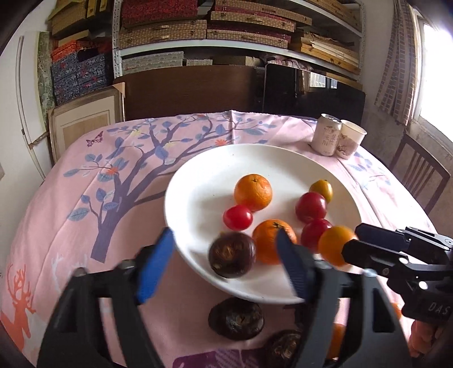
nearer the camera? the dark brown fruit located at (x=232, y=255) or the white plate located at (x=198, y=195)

The dark brown fruit, it seems.

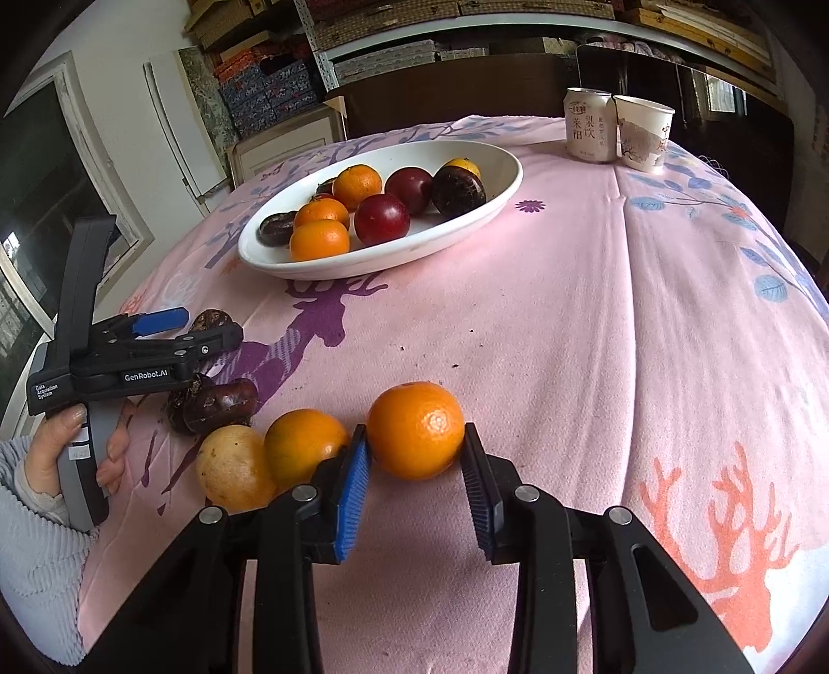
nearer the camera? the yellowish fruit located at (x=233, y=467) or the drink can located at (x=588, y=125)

The yellowish fruit, it seems.

